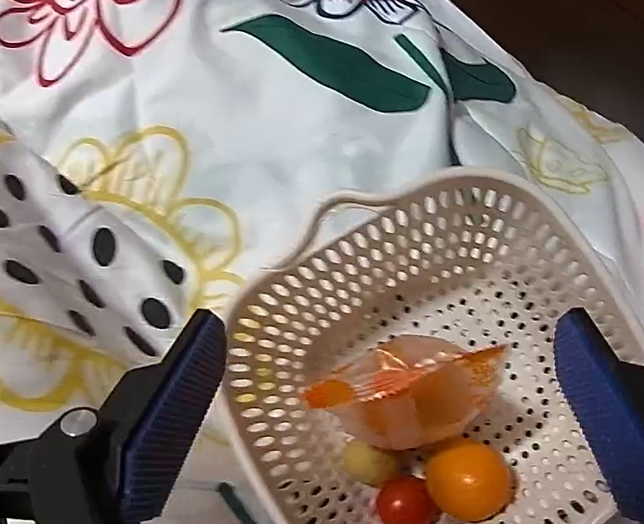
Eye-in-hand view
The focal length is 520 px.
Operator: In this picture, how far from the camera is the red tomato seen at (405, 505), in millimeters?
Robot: 228 millimeters
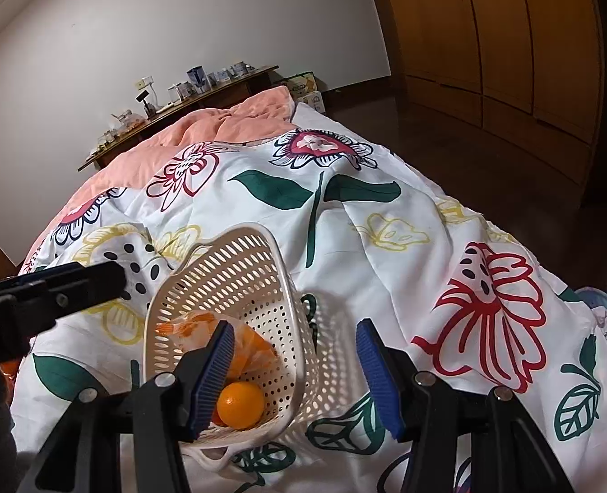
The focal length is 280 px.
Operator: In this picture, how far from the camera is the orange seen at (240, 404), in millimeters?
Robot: 184 millimeters
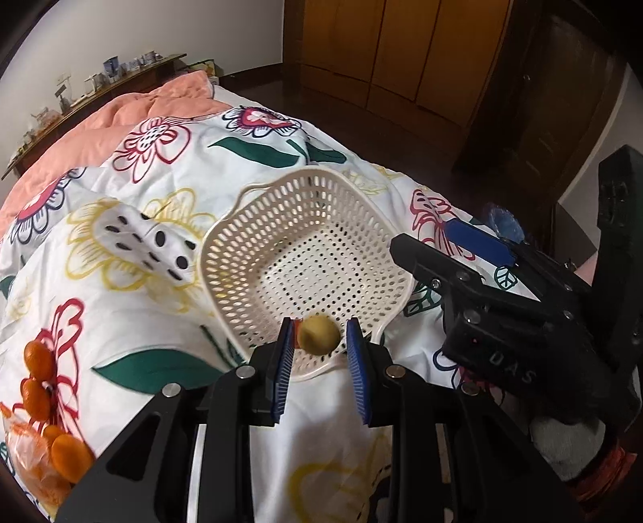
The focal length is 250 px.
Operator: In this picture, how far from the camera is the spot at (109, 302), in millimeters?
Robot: 144 millimeters
